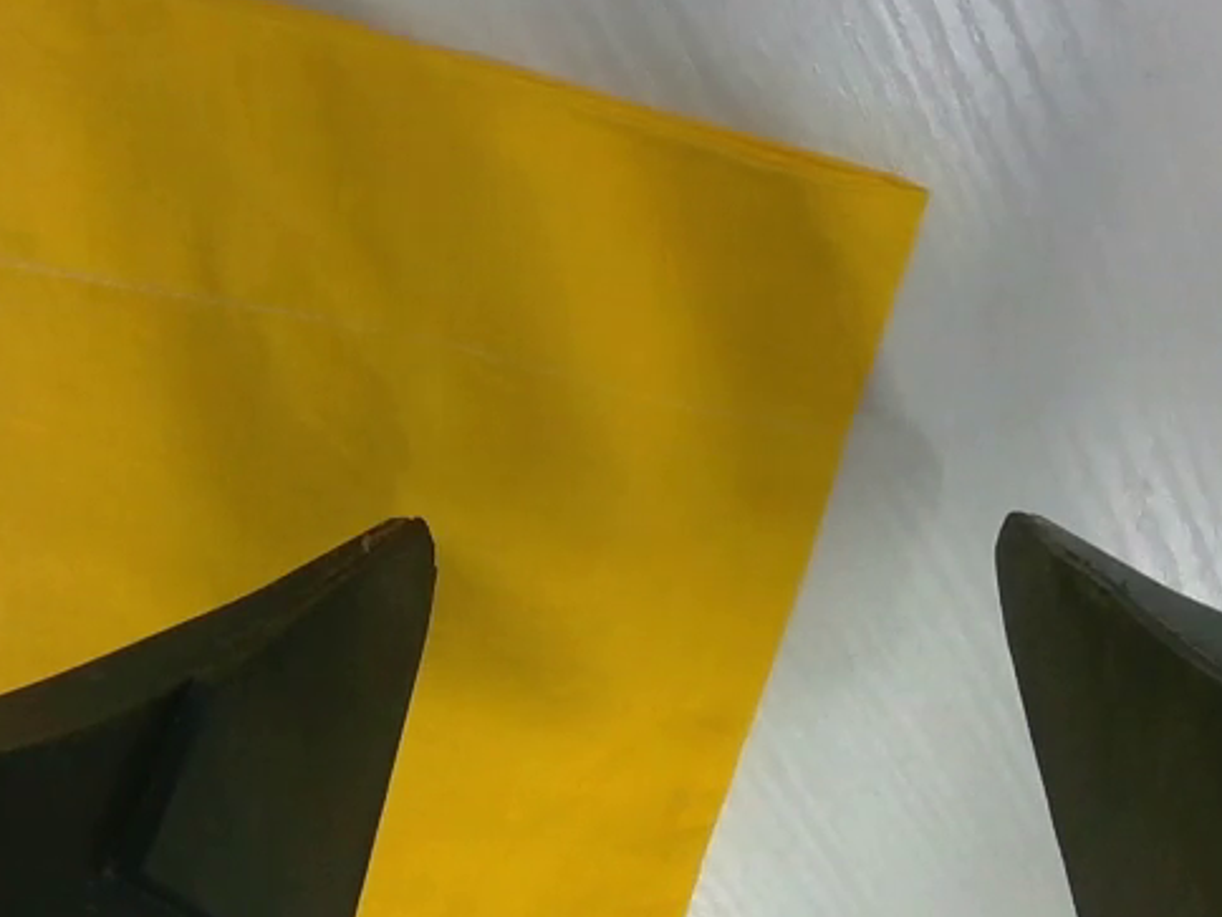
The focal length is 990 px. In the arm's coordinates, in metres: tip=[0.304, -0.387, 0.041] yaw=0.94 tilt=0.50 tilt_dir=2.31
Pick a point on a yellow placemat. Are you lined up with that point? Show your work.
Yellow placemat: pixel (256, 276)
Going straight down, the gripper lands at: (701, 496)
Gap right in the picture ≈ -0.064 m
Gap up in the picture ≈ 0.040 m
Picture right, in the arm's axes = (cos(yaw), sin(yaw)) = (cos(0.94), sin(0.94)) = (0.590, 0.808)
Picture up, in the arm's axes = (-sin(yaw), cos(yaw)) = (-0.808, 0.590)
Move = gap right × picture right + gap up × picture up = -0.064 × (0.590, 0.808) + 0.040 × (-0.808, 0.590) = (-0.070, -0.028) m
New position = tip + move = (0.304, -0.387) + (-0.070, -0.028) = (0.234, -0.415) m
Distance to move = √((-0.070)² + (-0.028)²) = 0.075 m
Lined up (within 0.02 m)? 0.075 ≥ 0.02, so no
